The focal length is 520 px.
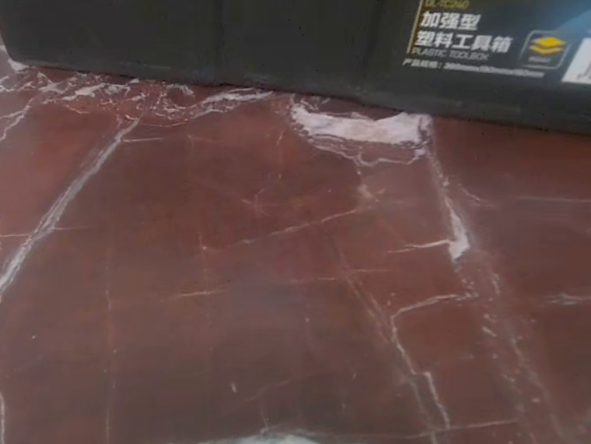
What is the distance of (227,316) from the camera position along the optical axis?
0.201 meters

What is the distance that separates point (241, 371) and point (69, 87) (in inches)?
7.15

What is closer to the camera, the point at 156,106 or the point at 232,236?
the point at 232,236

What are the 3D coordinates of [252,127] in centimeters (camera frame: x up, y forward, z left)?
(4.4, 26.6, 2.4)

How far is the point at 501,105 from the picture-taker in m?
0.264

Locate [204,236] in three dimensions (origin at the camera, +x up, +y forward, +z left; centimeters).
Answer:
(-0.6, 22.3, 4.0)

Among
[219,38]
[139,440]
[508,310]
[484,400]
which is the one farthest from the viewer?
[219,38]

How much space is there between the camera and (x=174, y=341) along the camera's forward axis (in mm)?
192

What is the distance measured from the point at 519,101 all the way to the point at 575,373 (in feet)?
0.362

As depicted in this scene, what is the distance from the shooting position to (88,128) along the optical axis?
10.06 inches

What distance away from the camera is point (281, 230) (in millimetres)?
229

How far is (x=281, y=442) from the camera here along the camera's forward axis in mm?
177

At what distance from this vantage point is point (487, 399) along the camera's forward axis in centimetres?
19.6

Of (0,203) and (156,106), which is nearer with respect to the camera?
(0,203)

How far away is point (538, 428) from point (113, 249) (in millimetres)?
159

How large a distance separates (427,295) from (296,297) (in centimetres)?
4.8

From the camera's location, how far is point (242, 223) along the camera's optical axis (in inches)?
9.01

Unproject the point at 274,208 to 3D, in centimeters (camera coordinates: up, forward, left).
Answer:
(0.6, 23.5, 1.2)

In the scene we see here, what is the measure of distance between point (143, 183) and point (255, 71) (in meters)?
0.079

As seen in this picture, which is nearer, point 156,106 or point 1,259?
point 1,259

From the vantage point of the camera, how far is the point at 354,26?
0.242 metres

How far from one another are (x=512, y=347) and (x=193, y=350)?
110mm

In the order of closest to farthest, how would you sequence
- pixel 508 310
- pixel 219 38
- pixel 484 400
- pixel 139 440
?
1. pixel 139 440
2. pixel 484 400
3. pixel 508 310
4. pixel 219 38
